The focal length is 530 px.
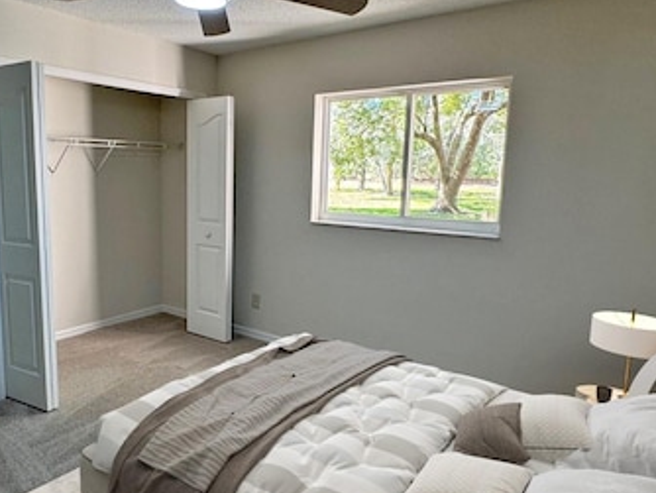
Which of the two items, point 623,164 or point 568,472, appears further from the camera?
point 623,164

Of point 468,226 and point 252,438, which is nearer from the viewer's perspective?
point 252,438

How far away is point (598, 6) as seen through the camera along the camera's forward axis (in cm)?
308

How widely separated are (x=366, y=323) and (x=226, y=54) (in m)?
2.47

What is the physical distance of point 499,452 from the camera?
6.23 feet

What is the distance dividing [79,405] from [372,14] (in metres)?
3.04

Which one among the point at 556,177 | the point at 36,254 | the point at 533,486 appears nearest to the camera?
the point at 533,486

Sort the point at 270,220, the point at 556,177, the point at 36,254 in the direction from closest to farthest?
the point at 36,254, the point at 556,177, the point at 270,220

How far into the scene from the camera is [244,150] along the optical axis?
4.32 meters

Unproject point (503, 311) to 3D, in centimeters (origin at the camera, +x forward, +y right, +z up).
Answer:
(350, 103, -39)

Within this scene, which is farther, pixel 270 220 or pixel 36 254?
pixel 270 220

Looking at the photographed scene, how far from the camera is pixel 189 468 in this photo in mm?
1721

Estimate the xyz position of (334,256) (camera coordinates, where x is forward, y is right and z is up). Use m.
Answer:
(4.03, 0.01, -0.07)

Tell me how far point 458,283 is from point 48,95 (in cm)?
330

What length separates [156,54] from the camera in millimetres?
3840

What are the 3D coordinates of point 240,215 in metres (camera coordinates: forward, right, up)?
(4.41, -0.77, 0.27)

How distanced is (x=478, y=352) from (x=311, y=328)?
4.02 ft

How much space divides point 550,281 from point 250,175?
7.50 feet

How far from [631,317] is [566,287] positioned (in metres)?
0.58

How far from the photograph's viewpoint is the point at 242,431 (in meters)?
1.86

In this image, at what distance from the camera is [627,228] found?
3.15 meters

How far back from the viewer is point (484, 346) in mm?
3578

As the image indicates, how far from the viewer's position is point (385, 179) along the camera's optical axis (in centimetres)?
396
